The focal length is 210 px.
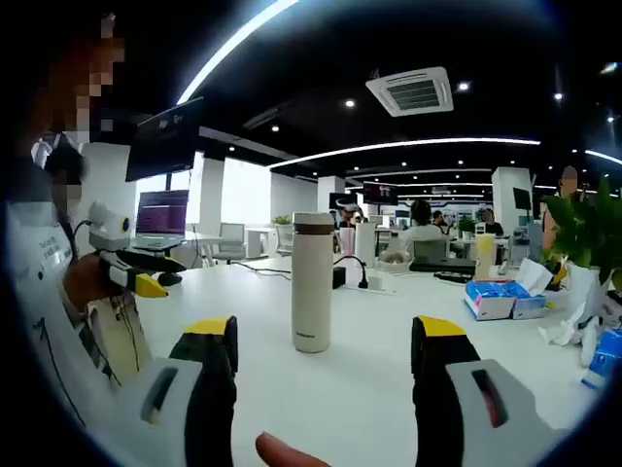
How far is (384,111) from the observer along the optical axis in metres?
2.930

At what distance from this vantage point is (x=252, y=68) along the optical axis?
6.623ft

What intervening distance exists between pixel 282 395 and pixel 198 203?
4.784 meters

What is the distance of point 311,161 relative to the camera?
537.6 cm

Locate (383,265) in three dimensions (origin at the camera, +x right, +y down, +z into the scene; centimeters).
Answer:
(27.3, 16.8, 86.7)

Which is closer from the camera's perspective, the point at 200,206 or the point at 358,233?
the point at 358,233

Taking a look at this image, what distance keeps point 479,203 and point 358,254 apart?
18.584 feet

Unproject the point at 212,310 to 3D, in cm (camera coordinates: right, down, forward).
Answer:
(-25.1, 19.3, 39.5)

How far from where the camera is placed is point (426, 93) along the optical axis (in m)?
1.862

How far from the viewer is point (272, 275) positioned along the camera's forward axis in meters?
0.756

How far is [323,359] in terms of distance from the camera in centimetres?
26.6

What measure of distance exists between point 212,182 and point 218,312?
4.773m

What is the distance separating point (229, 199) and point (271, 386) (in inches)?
200.26

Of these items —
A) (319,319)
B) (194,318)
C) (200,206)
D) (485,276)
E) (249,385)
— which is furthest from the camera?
(200,206)

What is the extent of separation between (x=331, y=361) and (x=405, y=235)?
1958 millimetres

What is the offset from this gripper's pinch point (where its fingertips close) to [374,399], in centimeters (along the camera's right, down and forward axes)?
(5.3, 15.5, 5.0)

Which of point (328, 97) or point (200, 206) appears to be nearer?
point (328, 97)

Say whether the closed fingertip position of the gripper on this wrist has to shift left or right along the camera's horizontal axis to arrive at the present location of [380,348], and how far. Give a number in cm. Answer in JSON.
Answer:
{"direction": "right", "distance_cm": 8.8}

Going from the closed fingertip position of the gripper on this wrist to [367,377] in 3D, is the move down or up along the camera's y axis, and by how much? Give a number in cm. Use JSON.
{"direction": "down", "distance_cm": 15.1}

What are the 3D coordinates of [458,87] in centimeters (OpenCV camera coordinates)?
(185.3, -189.7, 181.9)

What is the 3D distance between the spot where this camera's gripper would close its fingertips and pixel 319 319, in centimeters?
17.2

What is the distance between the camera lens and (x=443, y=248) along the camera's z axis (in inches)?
72.01

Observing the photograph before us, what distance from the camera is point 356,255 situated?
38.71 inches

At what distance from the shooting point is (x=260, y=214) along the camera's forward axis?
5.356 meters

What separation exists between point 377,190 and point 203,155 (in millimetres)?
4014

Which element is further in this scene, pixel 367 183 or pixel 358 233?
pixel 367 183

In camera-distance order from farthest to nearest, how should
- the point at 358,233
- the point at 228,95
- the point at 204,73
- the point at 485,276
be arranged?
the point at 228,95 → the point at 204,73 → the point at 358,233 → the point at 485,276
